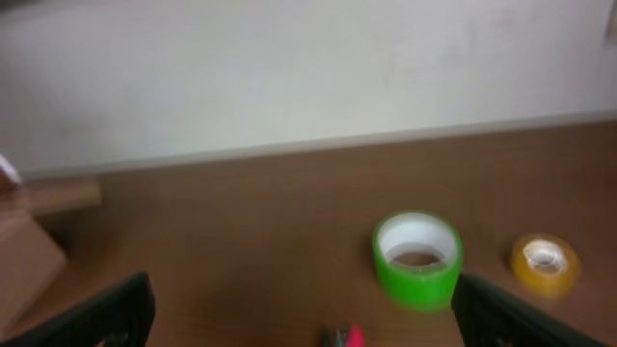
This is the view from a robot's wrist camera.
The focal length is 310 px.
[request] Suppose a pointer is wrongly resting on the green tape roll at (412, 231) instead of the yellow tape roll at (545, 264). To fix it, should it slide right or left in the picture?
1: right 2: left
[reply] 1: right
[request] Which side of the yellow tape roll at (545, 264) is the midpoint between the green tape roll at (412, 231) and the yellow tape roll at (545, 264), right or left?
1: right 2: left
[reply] 2: left
